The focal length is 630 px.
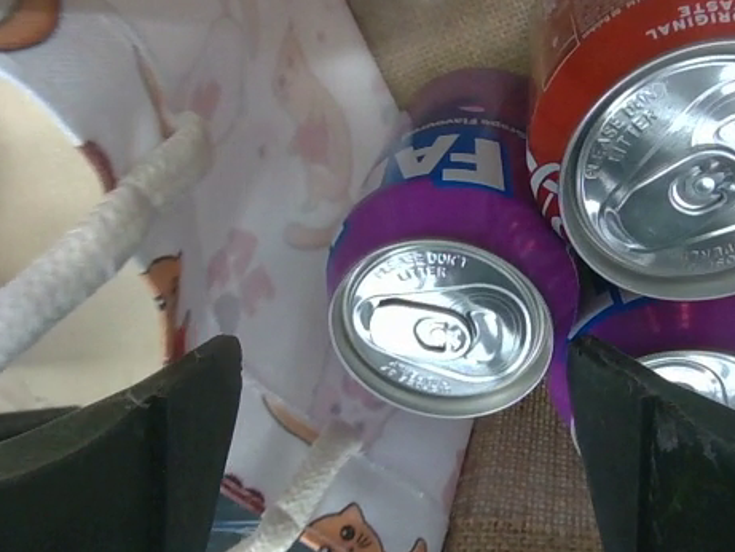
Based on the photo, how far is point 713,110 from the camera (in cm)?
10.6

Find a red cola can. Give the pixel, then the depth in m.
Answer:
(694, 155), 0.111 m

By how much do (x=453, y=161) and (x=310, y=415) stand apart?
0.08 m

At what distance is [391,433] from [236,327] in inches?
2.16

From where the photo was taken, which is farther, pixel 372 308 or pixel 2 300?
pixel 372 308

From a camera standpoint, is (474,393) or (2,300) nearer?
(2,300)

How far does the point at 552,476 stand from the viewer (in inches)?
7.28

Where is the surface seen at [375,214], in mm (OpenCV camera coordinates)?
(2, -14, 147)

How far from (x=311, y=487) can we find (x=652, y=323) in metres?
0.10

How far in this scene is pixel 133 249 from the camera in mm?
110

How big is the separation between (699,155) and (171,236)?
0.10 m

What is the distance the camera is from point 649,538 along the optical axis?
9.7 cm

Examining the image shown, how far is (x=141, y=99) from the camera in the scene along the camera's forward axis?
0.12m

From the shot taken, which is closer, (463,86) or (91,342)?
(463,86)

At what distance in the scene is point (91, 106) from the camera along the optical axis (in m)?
0.10

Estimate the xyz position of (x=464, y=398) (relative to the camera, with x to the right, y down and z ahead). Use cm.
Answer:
(2.5, 3.1, 15.8)

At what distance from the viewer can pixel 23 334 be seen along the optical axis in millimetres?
99

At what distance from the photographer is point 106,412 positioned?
10.0 centimetres
